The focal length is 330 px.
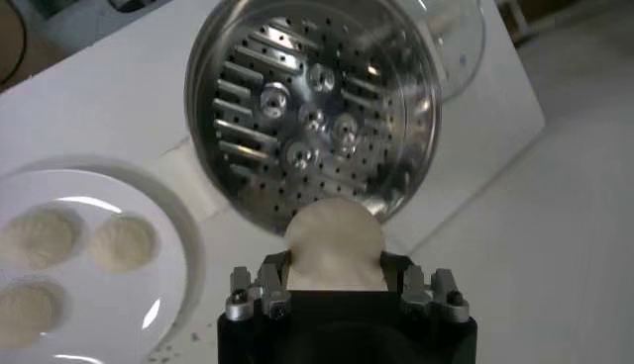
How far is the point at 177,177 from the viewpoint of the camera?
1.685ft

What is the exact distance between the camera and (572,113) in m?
0.766

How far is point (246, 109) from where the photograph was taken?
0.394 m

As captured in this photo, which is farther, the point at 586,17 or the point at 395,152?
the point at 586,17

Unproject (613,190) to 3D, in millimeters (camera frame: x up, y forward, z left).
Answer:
(-11, 508, -463)

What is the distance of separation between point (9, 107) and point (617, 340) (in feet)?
2.592

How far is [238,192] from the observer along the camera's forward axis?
15.22 inches

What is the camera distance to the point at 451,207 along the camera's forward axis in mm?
680

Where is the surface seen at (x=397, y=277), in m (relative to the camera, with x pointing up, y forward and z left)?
(-0.062, 0.214, -0.051)

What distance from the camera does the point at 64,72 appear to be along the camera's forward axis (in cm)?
45.8

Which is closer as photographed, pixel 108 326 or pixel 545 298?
pixel 545 298

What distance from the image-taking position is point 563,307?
1.309ft

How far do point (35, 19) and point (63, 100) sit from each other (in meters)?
0.663

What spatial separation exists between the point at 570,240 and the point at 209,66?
0.550 m

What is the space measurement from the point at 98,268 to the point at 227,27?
0.402 m

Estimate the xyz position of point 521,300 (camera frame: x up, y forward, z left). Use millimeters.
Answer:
(-159, 438, -274)

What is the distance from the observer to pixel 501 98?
69.7 centimetres

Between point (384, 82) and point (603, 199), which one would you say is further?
point (603, 199)

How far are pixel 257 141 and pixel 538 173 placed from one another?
22.76 inches

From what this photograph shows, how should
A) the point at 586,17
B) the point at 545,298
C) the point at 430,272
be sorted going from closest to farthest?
the point at 545,298
the point at 430,272
the point at 586,17

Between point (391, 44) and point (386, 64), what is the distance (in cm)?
2.9

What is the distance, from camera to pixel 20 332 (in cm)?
45.9

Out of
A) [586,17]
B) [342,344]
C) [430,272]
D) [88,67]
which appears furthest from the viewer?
[586,17]
